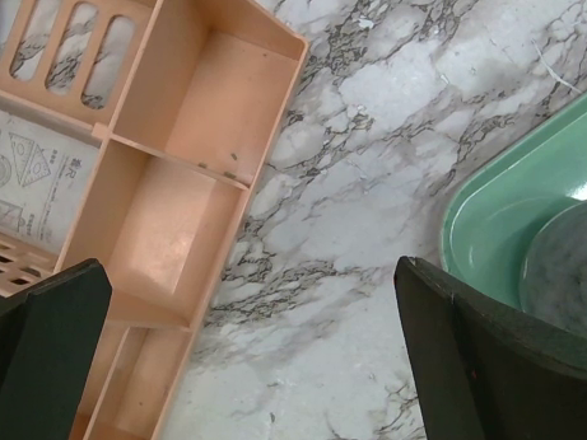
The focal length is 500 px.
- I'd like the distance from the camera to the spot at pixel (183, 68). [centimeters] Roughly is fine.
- Roughly 27 centimeters.
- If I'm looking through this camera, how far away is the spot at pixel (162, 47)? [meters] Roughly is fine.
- Roughly 0.23 meters.
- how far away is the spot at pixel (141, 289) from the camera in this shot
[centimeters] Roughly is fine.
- Roughly 28 centimeters.
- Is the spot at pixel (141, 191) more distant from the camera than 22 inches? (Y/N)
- N.
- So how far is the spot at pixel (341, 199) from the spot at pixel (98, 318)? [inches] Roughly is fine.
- Roughly 7 inches.
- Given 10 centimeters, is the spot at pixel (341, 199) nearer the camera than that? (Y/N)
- N.
